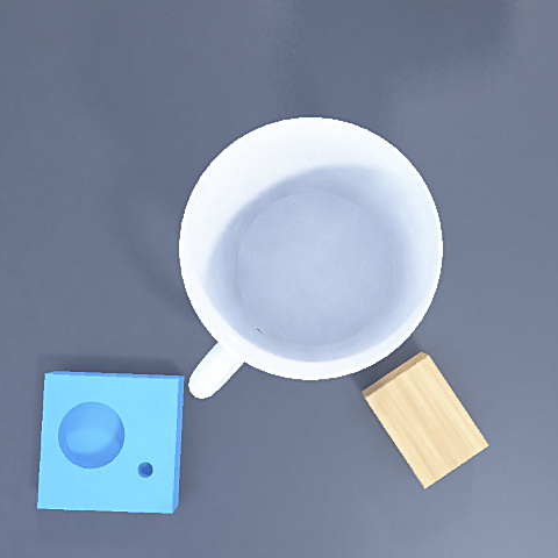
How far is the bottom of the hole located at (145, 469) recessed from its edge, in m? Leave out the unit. 0.006
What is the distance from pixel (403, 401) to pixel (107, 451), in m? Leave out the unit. 0.153
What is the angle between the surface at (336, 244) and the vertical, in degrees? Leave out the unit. 90
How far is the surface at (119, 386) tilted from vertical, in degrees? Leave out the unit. 90
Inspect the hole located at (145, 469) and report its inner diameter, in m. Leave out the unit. 0.008
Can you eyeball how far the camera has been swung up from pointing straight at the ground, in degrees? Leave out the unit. 4
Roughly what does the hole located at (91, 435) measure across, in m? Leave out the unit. 0.033
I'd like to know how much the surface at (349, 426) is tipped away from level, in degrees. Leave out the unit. 0
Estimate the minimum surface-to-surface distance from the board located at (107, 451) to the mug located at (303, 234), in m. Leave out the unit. 0.031
